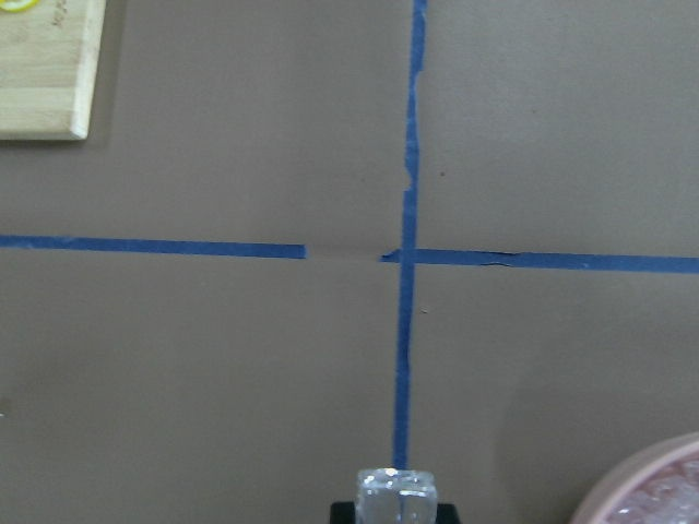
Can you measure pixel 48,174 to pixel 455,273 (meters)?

roughly 0.328 meters

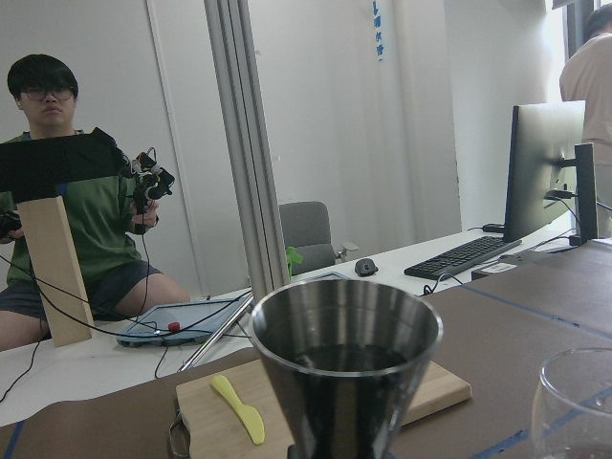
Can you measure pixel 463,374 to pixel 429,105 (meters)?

roughly 2.194 meters

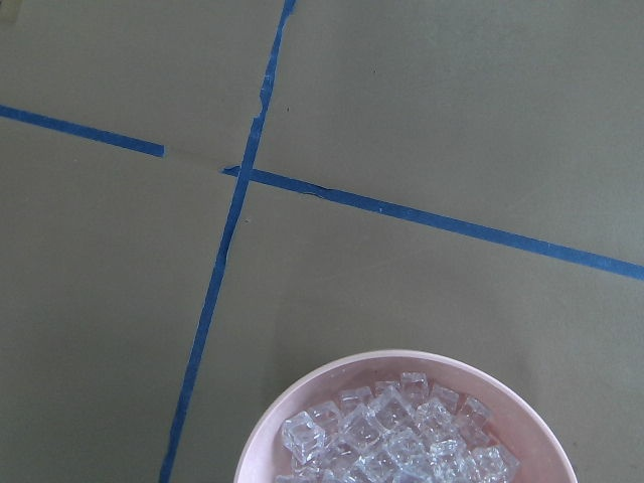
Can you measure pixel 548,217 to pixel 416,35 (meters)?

roughly 0.174 meters

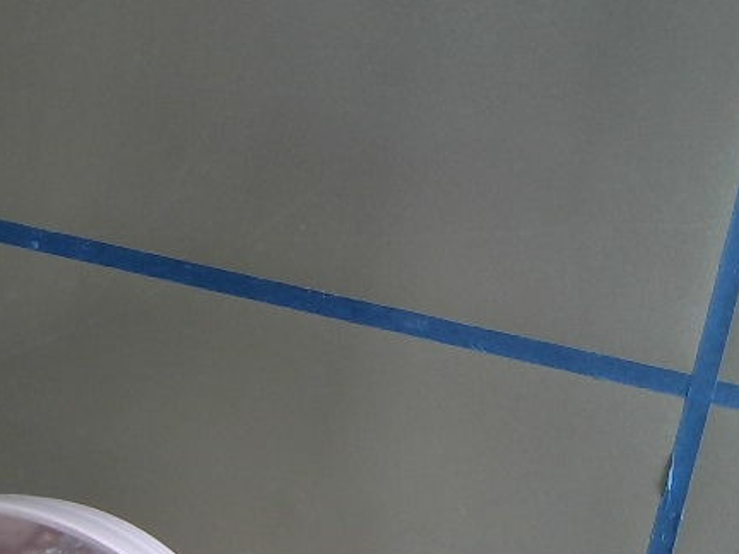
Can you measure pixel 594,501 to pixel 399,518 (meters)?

roughly 0.083 meters

